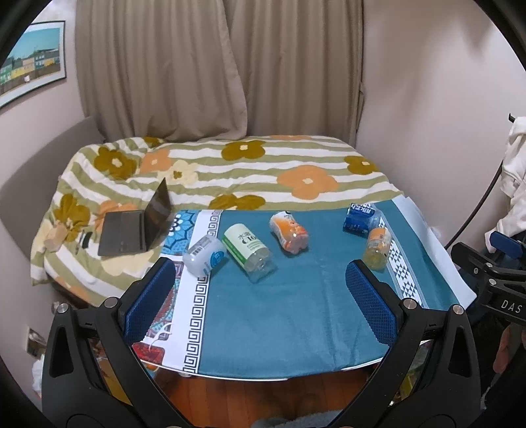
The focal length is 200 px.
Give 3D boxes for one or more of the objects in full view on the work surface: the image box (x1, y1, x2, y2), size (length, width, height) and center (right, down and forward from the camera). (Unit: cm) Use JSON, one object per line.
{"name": "clear plastic bottle", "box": [182, 235, 226, 278], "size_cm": [8.1, 4.9, 5.9], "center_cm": [-11.3, 9.2, 38.6]}
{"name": "clear plastic bottle", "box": [222, 224, 276, 283], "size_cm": [10.1, 6.2, 6.1], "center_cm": [-3.3, 7.9, 39.9]}
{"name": "clear plastic bottle", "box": [269, 211, 309, 254], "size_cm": [8.4, 5.3, 5.8], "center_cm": [5.3, 4.5, 43.8]}

